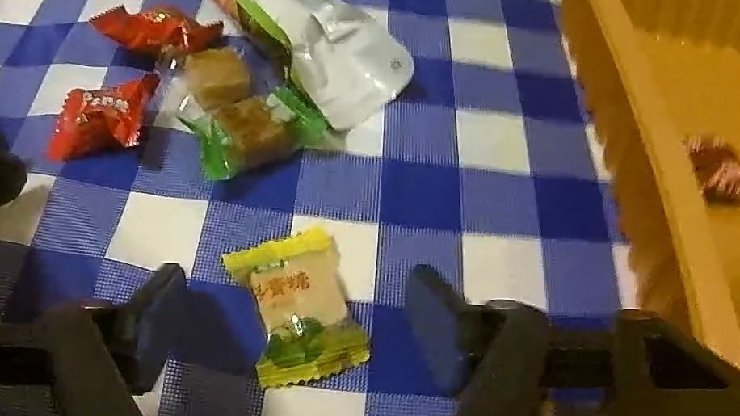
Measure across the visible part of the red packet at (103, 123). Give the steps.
True size ≈ 2.1 cm
Edge pixels: (96, 89), (109, 147)
Size in pixels = √((109 − 96)² + (147 − 89)²) = 59 px
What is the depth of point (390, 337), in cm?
16.3
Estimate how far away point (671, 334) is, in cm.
7.5
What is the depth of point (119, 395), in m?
0.068
